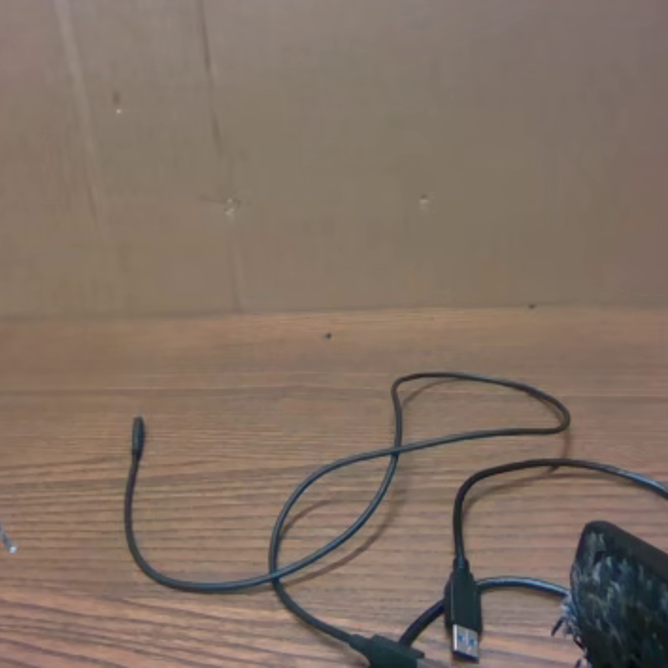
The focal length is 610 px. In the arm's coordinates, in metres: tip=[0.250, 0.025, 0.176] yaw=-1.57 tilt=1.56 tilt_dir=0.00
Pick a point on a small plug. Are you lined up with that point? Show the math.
Small plug: pixel (461, 599)
Where the gripper would land if lowered vertically: below the picture
Error right in the picture ≈ 0.069 m
Error up in the picture ≈ 0.137 m
Picture right, in the arm's axes = (cos(yaw), sin(yaw)) = (cos(-1.57), sin(-1.57)) = (0.001, -1.000)
Picture up, in the arm's axes = (-sin(yaw), cos(yaw)) = (1.000, 0.001)
Move = error right × picture right + error up × picture up = 0.069 × (0.001, -1.000) + 0.137 × (1.000, 0.001) = (0.137, -0.069) m
New position = tip + move = (0.250, 0.025) + (0.137, -0.069) = (0.387, -0.044) m
Length of the move = √(0.137² + (-0.069)²) = 0.153 m
Lined up (within 0.02 m)? 0.153 ≥ 0.02, so no
